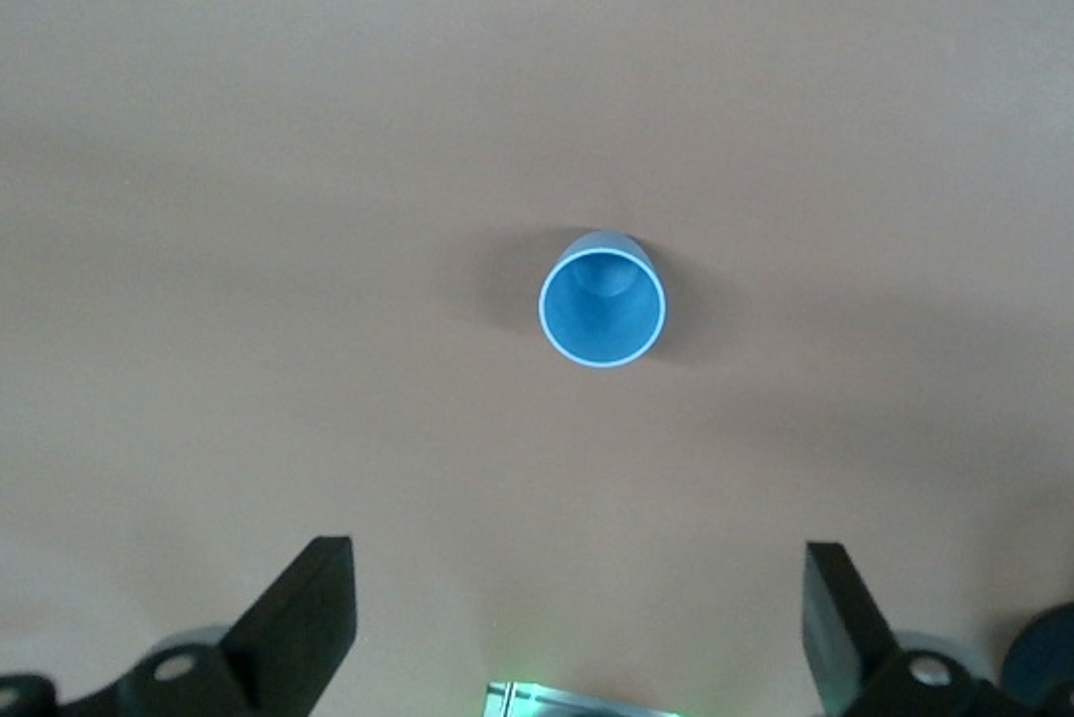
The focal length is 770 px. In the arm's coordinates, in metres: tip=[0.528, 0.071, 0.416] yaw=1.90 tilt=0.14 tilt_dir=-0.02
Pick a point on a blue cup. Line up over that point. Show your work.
Blue cup: pixel (603, 299)
Where the gripper would land: (642, 223)
Gap right in the picture ≈ -0.029 m
Gap up in the picture ≈ -0.054 m
Picture right, in the arm's axes = (cos(yaw), sin(yaw)) = (cos(1.90), sin(1.90)) = (-0.323, 0.946)
Picture up, in the arm's axes = (-sin(yaw), cos(yaw)) = (-0.946, -0.323)
Move = gap right · picture right + gap up · picture up = -0.029 · (-0.323, 0.946) + (-0.054) · (-0.946, -0.323) = (0.060, -0.010) m
New position = tip + move = (0.528, 0.071) + (0.060, -0.010) = (0.588, 0.061) m
Distance to move = √(0.060² + (-0.010)²) = 0.061 m
Already lined up (within 0.02 m)? 0.061 ≥ 0.02, so no
